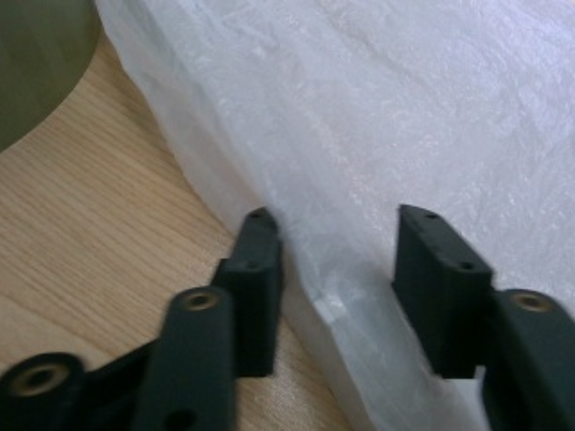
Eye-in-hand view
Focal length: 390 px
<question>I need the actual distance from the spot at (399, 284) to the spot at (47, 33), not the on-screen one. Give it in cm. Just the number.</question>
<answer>14</answer>
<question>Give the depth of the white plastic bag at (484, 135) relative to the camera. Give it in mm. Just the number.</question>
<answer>143</answer>
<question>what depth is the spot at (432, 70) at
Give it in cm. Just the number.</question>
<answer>16</answer>
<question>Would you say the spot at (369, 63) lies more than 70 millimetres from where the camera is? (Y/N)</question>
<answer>Y</answer>
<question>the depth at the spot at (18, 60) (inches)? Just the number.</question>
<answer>5</answer>
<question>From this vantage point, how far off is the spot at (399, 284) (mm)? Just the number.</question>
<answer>91</answer>
